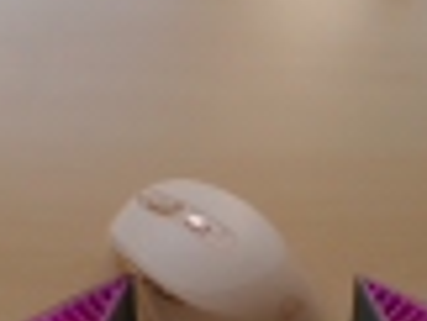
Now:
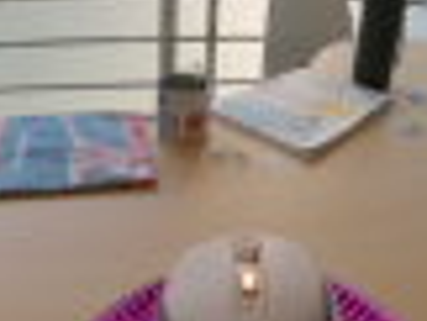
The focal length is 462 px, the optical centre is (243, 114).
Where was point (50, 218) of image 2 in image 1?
out of view
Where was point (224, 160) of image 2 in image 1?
out of view
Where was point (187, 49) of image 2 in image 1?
out of view
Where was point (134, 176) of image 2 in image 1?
out of view
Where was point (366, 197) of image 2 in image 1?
out of view
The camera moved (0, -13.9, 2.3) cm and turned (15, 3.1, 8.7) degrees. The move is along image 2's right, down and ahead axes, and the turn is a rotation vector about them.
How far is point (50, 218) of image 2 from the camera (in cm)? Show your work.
In image 1: out of view, so can't triangulate
Estimated depth ~ 46.7 cm
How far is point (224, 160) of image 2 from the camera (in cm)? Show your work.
In image 1: out of view, so can't triangulate
Estimated depth ~ 60.9 cm
